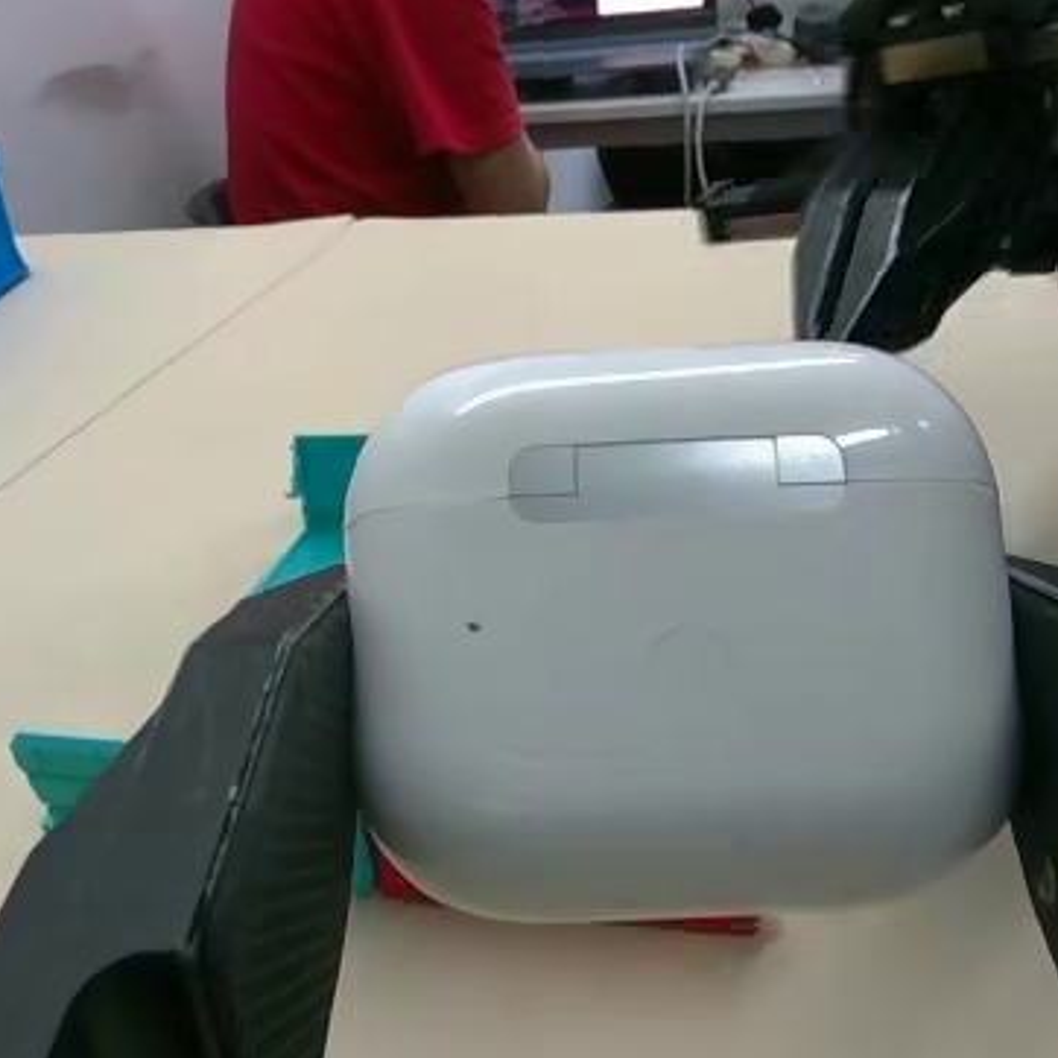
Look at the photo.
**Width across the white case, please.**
5.0 centimetres

